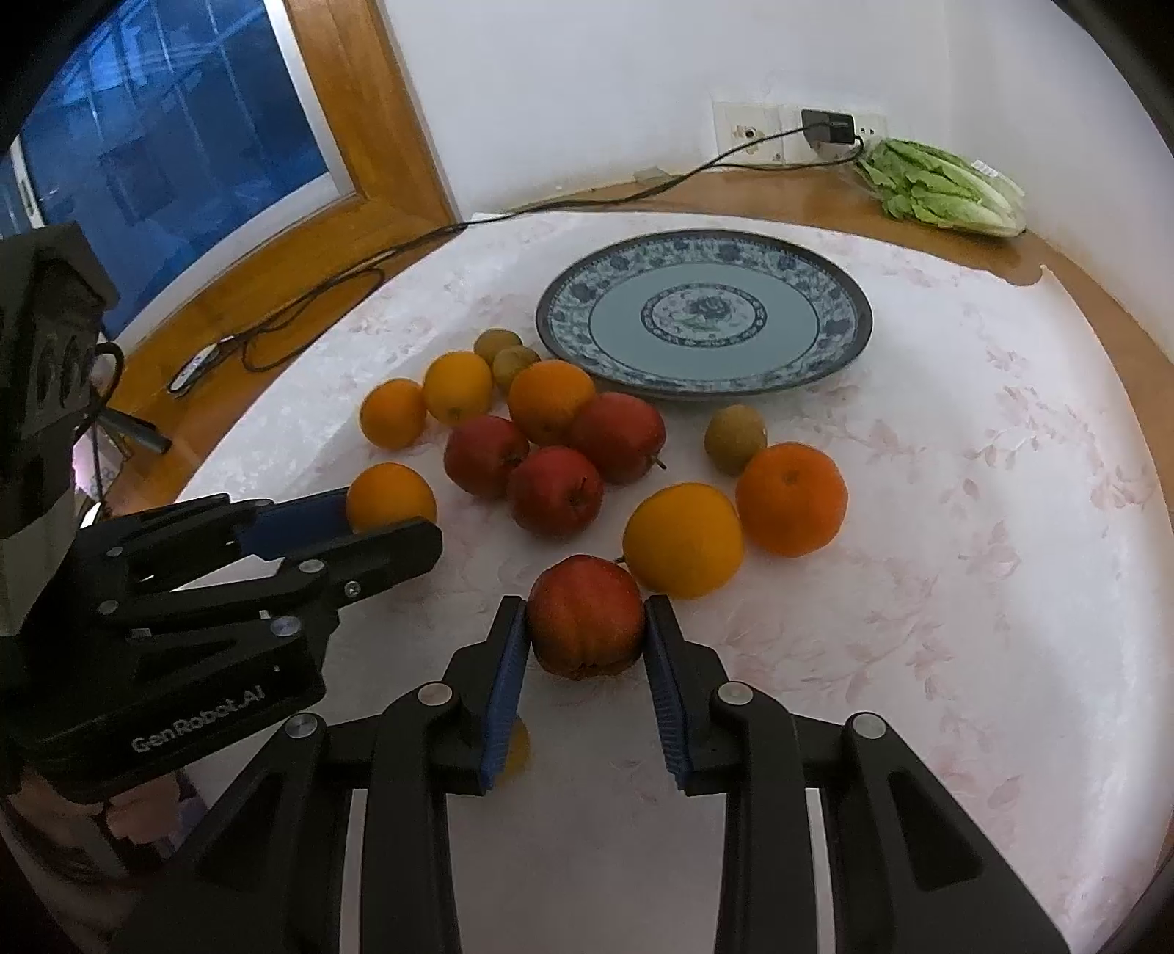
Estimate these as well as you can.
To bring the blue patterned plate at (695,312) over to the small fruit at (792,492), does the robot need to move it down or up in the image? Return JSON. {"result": "down"}
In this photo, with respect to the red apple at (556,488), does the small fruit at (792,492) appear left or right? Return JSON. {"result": "right"}
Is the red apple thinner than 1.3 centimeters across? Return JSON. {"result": false}
